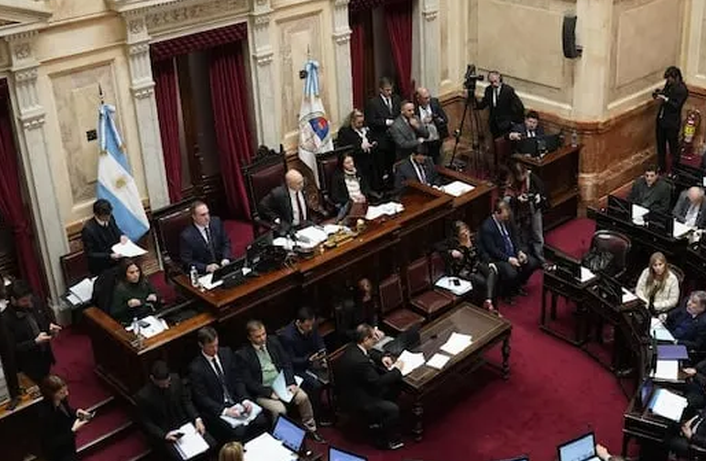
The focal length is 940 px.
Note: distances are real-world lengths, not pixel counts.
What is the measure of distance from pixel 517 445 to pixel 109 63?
19.5ft

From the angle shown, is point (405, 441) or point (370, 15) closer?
point (405, 441)

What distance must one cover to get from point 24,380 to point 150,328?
3.77 feet

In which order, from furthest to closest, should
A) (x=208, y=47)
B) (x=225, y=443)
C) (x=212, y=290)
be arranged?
(x=208, y=47) > (x=212, y=290) > (x=225, y=443)

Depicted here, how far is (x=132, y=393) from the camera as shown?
915cm

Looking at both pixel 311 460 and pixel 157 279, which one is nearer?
pixel 311 460

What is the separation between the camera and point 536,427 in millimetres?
9005

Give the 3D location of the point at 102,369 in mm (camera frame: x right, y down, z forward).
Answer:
(-2399, 1335, 9635)

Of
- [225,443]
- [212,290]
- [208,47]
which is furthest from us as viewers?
[208,47]

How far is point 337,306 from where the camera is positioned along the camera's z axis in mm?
9709

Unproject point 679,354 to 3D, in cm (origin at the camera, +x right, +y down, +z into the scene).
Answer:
(300, 116, 851)

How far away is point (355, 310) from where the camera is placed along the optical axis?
990cm

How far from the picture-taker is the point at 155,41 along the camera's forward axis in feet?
36.0

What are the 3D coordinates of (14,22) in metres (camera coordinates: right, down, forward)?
(-3.27, -2.04, 9.55)

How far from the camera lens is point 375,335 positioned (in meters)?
8.84

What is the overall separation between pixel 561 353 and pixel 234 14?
559 centimetres

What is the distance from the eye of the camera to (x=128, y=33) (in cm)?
1059

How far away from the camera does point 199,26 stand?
11.3m

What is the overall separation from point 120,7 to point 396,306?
14.3 ft

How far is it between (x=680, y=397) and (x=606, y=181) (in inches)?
233

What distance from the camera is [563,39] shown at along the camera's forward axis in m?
12.6

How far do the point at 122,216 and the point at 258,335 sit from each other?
3.02 m
